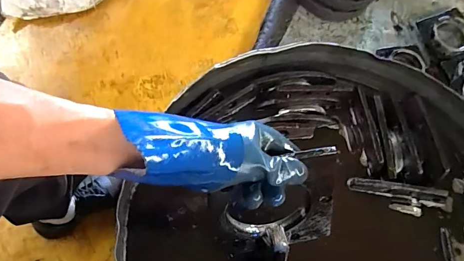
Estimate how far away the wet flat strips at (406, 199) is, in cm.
53.0
